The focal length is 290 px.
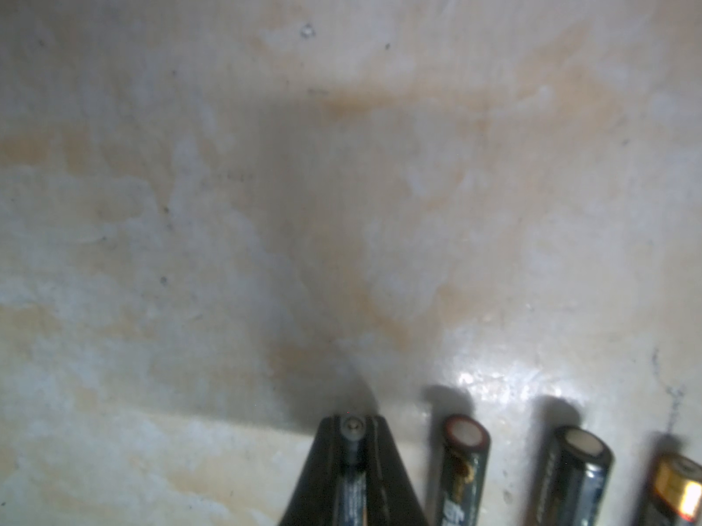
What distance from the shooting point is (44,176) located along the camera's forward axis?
0.291 ft

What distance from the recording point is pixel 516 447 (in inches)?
3.60

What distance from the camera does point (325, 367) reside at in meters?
0.093

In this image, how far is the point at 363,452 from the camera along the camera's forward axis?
0.273ft

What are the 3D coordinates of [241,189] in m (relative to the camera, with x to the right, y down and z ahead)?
(-0.030, -0.019, 0.083)

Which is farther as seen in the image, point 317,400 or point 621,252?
point 317,400

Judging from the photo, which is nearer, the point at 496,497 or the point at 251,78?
the point at 251,78

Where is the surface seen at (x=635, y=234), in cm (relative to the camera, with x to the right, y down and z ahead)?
(7.4, -0.7, 7.3)

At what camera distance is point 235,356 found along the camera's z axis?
95mm

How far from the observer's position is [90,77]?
81 mm

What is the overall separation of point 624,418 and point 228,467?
130mm

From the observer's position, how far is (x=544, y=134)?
0.071 meters

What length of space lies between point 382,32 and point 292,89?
0.083 feet

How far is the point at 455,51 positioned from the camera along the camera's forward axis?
6.9 centimetres

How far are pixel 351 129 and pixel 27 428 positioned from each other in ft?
0.501

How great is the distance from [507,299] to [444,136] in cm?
4.5

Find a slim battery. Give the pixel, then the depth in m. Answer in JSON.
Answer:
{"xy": [350, 496], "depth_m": 0.084}
